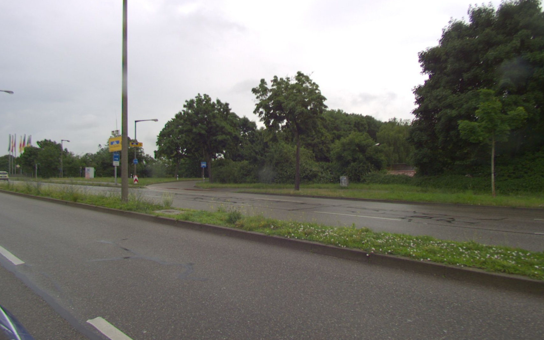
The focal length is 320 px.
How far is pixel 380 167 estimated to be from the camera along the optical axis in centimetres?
2899

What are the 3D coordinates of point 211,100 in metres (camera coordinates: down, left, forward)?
(-8.66, 7.83, 40.50)

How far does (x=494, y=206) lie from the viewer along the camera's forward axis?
45.7 feet

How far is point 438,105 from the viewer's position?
856 inches

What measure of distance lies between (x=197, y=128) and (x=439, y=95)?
1049 inches

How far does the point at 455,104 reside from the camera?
19684 mm

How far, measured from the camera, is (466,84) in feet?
70.0

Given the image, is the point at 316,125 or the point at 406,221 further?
the point at 316,125

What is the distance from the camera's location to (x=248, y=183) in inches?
1477

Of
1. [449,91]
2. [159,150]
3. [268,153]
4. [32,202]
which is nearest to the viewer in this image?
[32,202]

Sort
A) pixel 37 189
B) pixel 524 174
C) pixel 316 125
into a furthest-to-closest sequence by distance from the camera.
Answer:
1. pixel 316 125
2. pixel 524 174
3. pixel 37 189

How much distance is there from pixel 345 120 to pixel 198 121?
2670 cm

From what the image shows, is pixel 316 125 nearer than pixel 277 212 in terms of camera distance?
No

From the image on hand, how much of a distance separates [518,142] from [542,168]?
3052mm

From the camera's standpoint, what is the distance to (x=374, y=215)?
10.5 metres

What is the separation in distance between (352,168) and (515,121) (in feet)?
46.1

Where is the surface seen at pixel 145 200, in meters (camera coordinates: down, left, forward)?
(0.95, 4.08, 10.11)

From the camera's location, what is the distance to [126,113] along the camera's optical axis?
11448mm

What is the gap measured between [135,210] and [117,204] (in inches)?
73.5

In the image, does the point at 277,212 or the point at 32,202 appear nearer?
the point at 277,212

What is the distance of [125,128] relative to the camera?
11.3m

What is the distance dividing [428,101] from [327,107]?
7069 millimetres

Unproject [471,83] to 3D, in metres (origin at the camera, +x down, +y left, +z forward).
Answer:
(-5.51, -13.01, 21.08)
